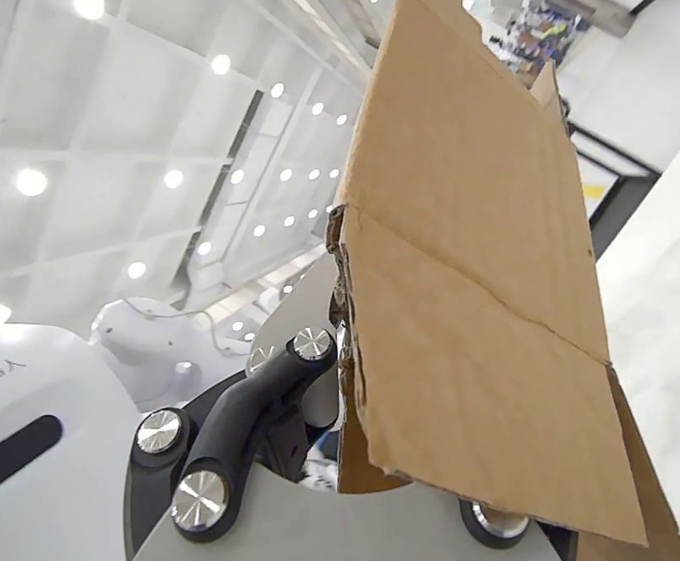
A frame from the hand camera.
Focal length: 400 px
Question: Tell me which of the point at (220, 435) and the point at (290, 178) sits nearer to the lens.
Answer: The point at (220, 435) is closer.

Question: Tell me which of the point at (37, 75) and the point at (150, 84) sits nearer to the lens.
Answer: The point at (37, 75) is closer.

Question: Tell me which of the point at (2, 269) and the point at (269, 425) sits nearer to the lens.
Answer: The point at (269, 425) is closer.

Question: Quick one: depth of the point at (672, 340), in metres?
Answer: The camera is 0.36 metres from the point at (672, 340).

Question: Estimate, in the real 3D scene, the distance from the point at (220, 435) to the point at (672, 340). [metres]
Answer: ~0.44 metres

Question: How far from the point at (269, 425) is the point at (2, 269), in metres?
Answer: Somewhere around 4.14 metres.

Question: The point at (150, 84) and the point at (290, 178): distance, in metres?
Answer: Best guess: 2.72 metres.

